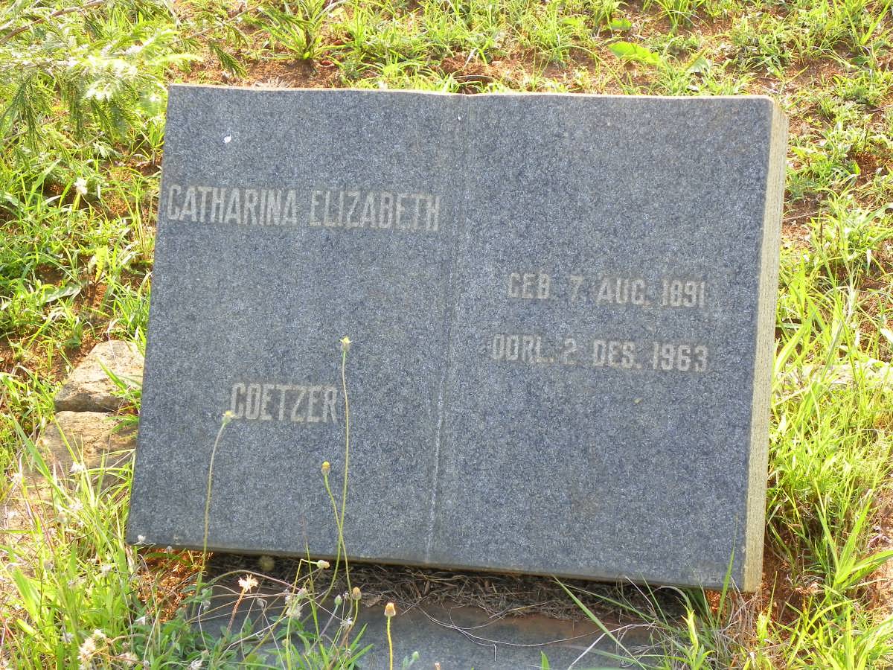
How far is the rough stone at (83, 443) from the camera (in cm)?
225.0
